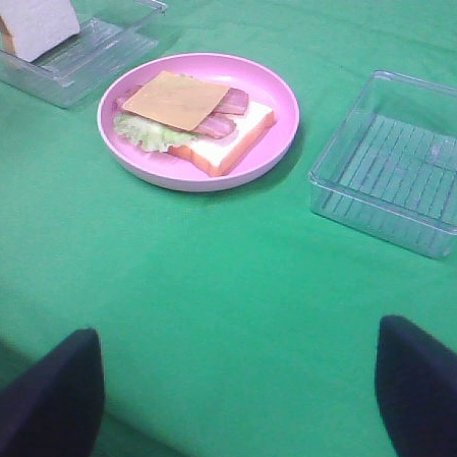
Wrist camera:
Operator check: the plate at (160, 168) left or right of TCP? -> left
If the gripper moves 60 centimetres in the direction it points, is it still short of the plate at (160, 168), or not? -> Nope
